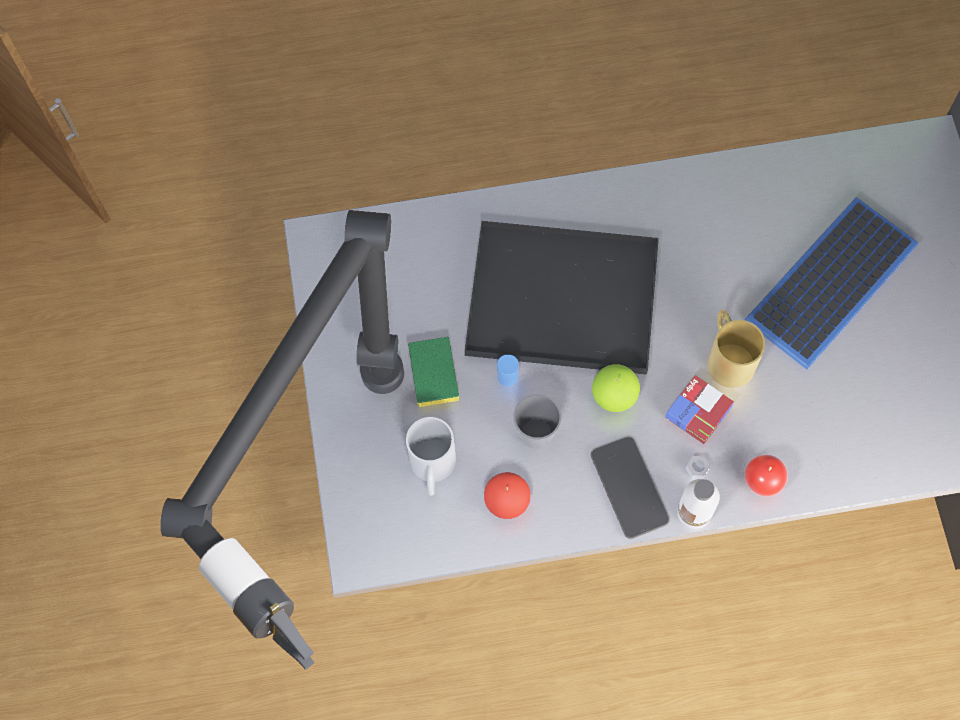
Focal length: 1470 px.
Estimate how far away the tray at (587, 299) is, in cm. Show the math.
True span ≈ 29.8 cm
Edges: (473, 287), (652, 306)
Apparent span = √((652 - 473)² + (306 - 287)²) = 180 px
Distance from the camera = focal length · true span / apparent span = 1470 · 29.8 / 180 = 243.4 cm
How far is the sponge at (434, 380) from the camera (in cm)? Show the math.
True span ≈ 10.8 cm
Edges: (428, 340), (438, 403)
Apparent span = √((438 - 428)² + (403 - 340)²) = 64 px
Distance from the camera = focal length · true span / apparent span = 1470 · 10.8 / 64 = 248.1 cm
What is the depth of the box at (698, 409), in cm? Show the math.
True span ≈ 8.5 cm
Edges: (684, 430), (714, 388)
Apparent span = √((714 - 684)² + (430 - 388)²) = 52 px
Distance from the camera = focal length · true span / apparent span = 1470 · 8.5 / 52 = 240.3 cm
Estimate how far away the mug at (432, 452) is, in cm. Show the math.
True span ≈ 10.0 cm
Edges: (425, 418), (438, 480)
Apparent span = √((438 - 425)² + (480 - 418)²) = 63 px
Distance from the camera = focal length · true span / apparent span = 1470 · 10.0 / 63 = 233.3 cm
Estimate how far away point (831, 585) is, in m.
2.918
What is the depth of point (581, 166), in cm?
327.0
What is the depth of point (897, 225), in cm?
249.2
